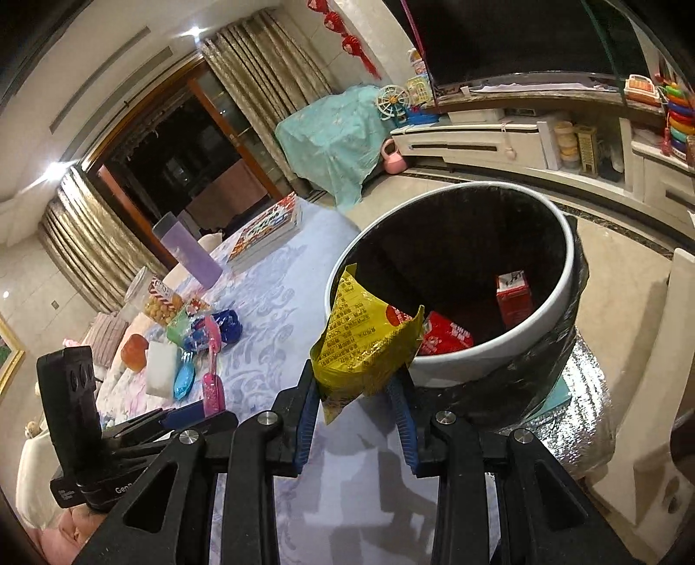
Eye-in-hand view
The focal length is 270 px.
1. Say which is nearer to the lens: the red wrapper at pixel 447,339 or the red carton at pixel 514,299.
The red carton is nearer the lens.
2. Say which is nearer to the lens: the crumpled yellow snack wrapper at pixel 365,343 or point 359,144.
The crumpled yellow snack wrapper at pixel 365,343 is nearer the lens.
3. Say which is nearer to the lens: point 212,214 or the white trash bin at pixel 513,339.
The white trash bin at pixel 513,339 is nearer the lens.
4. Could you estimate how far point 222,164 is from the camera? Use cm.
301.4 centimetres from the camera.
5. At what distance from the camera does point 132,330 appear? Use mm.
The camera is 1708 millimetres from point 132,330.
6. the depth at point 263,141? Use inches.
That's 87.6 inches.
